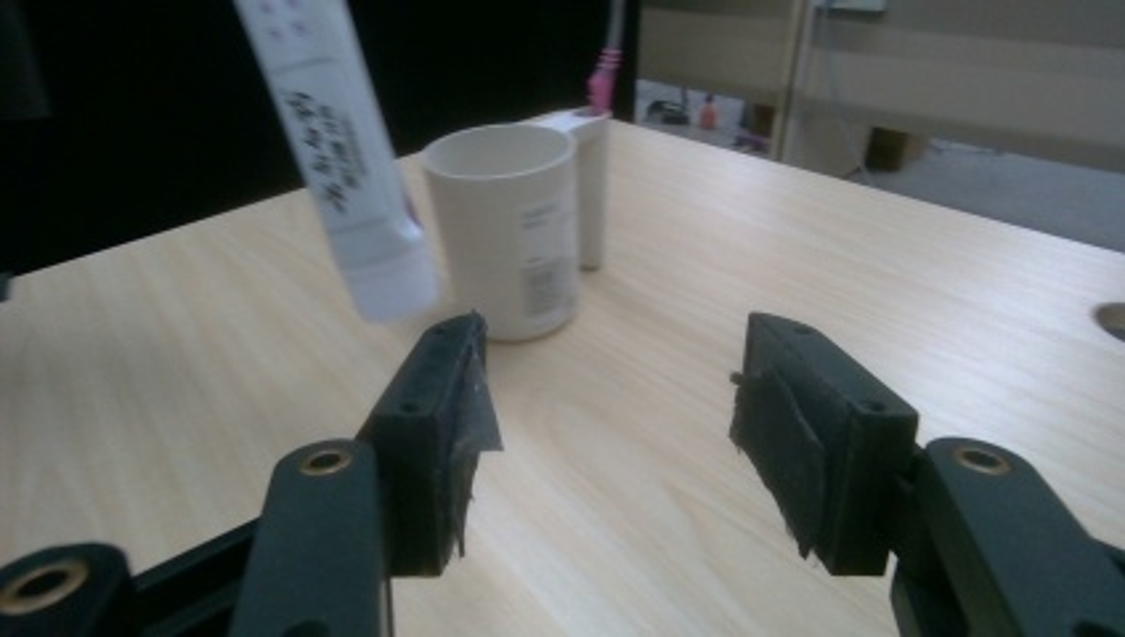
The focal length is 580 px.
<question>wondering how long the white cup seen at (x=505, y=240) is</question>
<answer>~11.7 centimetres</answer>
<question>How wide does the hand have to open to take the white cup seen at (x=505, y=240)?</question>
<answer>~6.7 centimetres</answer>
